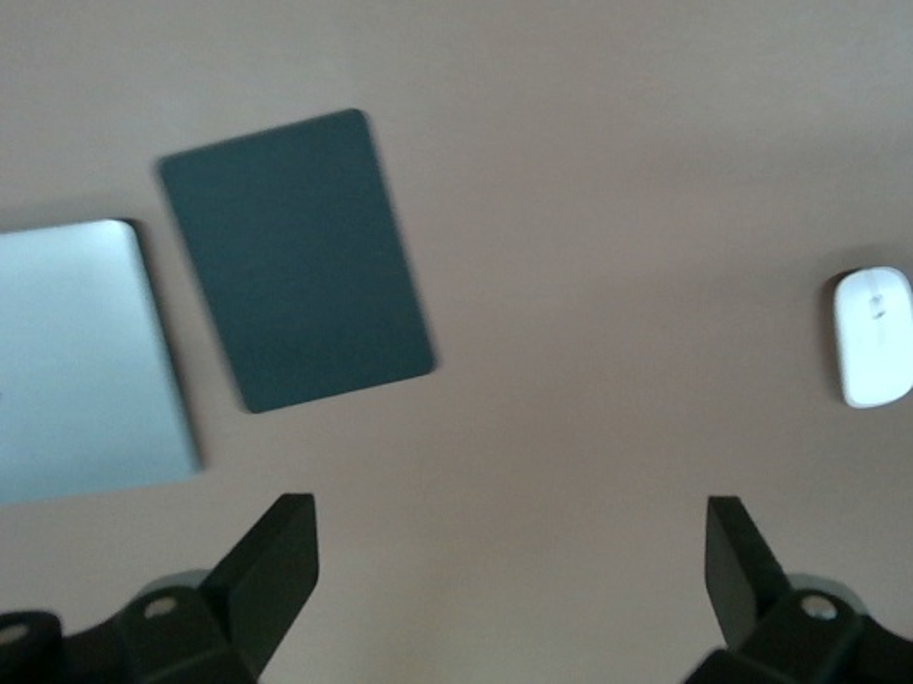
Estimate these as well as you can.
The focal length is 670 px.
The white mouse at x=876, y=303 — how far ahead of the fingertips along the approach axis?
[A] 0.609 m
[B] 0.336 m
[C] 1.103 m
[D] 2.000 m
B
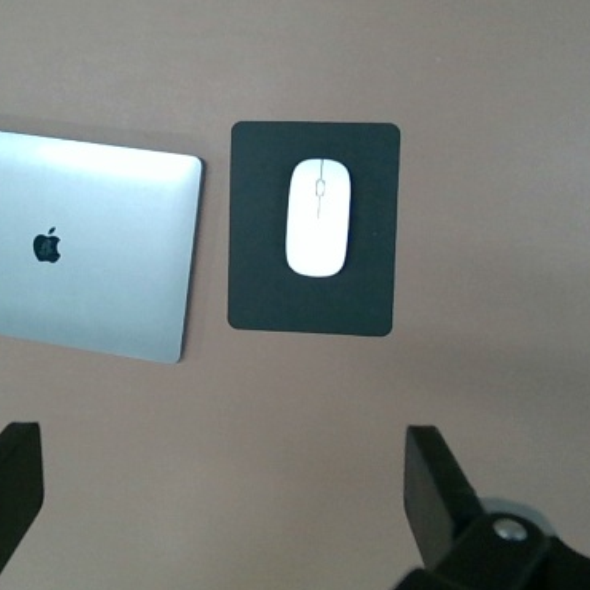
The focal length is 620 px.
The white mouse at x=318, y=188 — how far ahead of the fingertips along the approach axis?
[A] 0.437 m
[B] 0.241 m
A
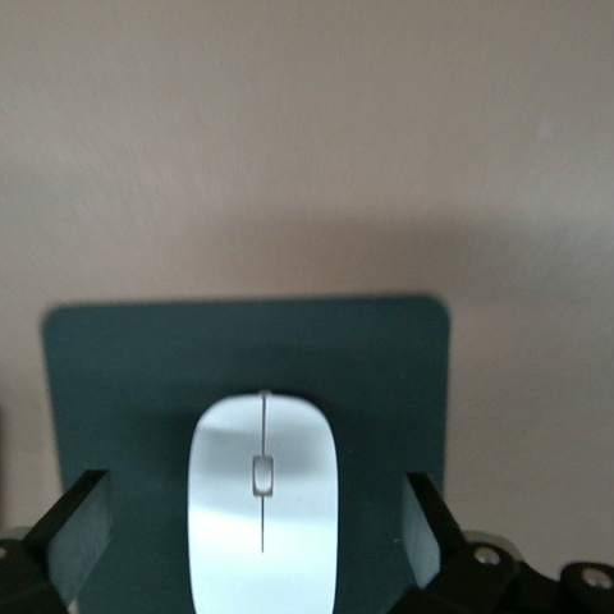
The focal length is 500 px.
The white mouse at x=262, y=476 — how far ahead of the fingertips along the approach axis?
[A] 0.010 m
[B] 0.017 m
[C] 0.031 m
C
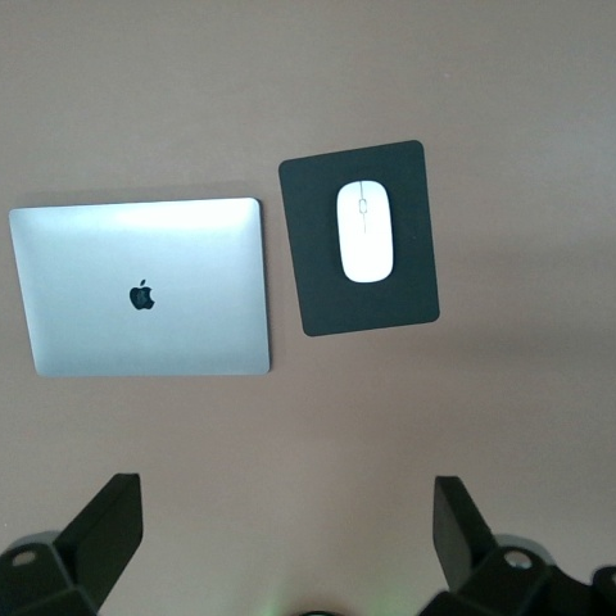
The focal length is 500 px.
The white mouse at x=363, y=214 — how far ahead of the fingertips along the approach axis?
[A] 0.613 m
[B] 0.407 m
B
